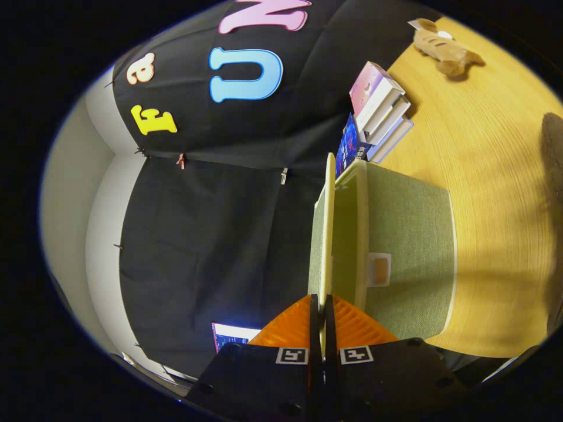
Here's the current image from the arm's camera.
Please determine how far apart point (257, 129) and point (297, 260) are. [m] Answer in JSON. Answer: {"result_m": 0.819}
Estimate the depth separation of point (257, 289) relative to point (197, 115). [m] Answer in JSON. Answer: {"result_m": 0.196}
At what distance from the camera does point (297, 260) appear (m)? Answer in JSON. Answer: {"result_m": 1.007}
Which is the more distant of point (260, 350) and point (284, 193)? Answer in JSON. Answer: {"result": "point (284, 193)"}
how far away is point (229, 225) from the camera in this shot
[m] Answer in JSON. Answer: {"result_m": 1.076}
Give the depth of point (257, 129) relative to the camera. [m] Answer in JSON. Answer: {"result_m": 0.901}
